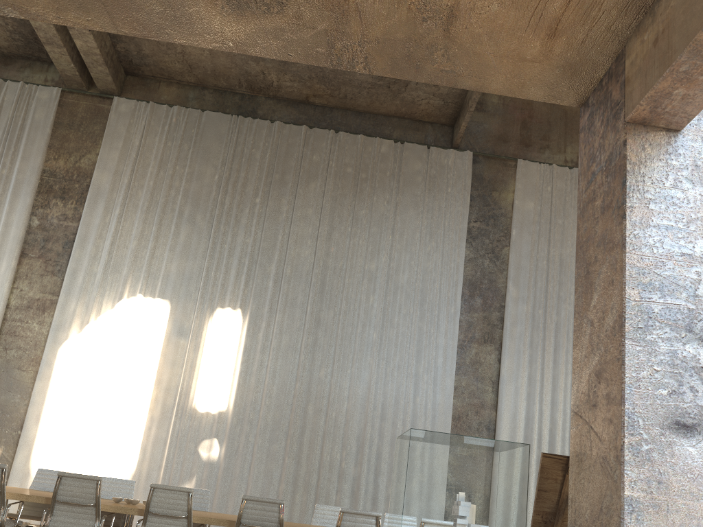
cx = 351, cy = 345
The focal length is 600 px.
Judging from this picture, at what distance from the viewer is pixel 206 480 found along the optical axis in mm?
10812

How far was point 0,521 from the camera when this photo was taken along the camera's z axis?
5.76 m

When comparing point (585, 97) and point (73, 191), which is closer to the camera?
point (585, 97)

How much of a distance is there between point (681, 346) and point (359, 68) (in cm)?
264

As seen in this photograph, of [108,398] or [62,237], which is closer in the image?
[108,398]

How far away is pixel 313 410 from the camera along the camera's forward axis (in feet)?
37.2

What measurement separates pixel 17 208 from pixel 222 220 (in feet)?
13.1

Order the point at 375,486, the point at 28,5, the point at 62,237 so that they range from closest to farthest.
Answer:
the point at 28,5, the point at 375,486, the point at 62,237

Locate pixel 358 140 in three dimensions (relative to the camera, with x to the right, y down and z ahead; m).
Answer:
(0.15, -4.36, 12.83)

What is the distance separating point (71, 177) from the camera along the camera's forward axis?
12.3m

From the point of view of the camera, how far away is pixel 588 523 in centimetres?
318

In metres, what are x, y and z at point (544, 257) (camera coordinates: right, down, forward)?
(3.97, -1.80, 12.43)

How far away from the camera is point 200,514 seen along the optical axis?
21.4 feet

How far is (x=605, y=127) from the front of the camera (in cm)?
368

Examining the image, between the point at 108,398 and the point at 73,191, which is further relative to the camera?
the point at 73,191

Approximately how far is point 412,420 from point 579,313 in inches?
312

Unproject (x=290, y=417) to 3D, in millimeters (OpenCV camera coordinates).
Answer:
(-1137, 1358, 11292)

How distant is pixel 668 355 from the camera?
10.1ft

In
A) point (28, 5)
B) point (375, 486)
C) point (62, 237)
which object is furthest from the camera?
point (62, 237)

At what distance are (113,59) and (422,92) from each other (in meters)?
6.33

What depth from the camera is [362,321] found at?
11801 mm

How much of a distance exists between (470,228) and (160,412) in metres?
7.24

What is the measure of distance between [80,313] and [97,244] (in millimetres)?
1432
